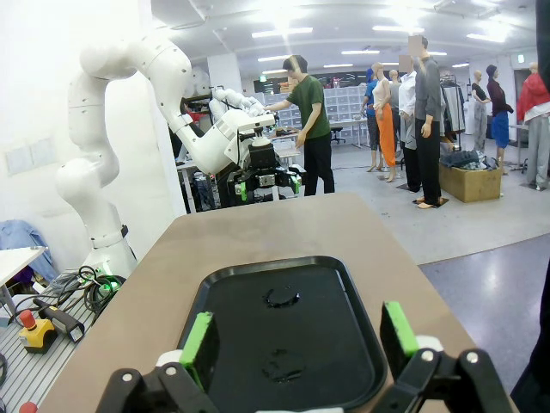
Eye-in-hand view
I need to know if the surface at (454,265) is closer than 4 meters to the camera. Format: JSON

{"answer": true}

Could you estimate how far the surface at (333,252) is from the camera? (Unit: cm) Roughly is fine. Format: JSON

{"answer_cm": 59}

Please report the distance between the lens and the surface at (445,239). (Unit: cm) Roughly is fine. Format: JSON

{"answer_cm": 238}

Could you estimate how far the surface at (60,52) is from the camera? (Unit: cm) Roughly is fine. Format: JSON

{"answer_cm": 156}

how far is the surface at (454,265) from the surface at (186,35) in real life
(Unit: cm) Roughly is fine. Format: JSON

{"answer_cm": 474}

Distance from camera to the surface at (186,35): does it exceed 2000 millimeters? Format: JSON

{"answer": true}

